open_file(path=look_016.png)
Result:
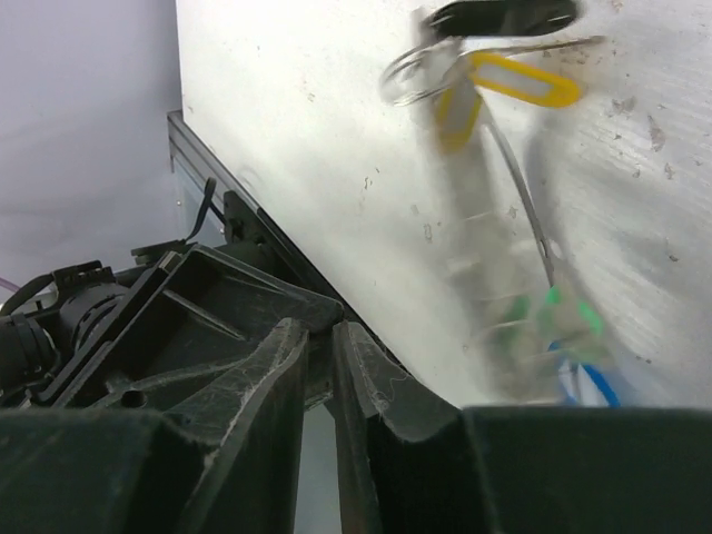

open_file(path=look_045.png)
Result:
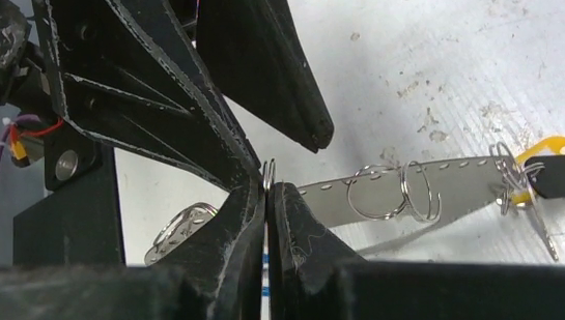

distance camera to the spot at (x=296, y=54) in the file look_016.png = 0.354 m
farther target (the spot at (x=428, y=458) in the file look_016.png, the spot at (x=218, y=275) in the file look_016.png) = The spot at (x=218, y=275) in the file look_016.png
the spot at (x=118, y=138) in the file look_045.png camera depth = 0.165 m
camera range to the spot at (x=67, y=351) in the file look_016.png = 0.258 m
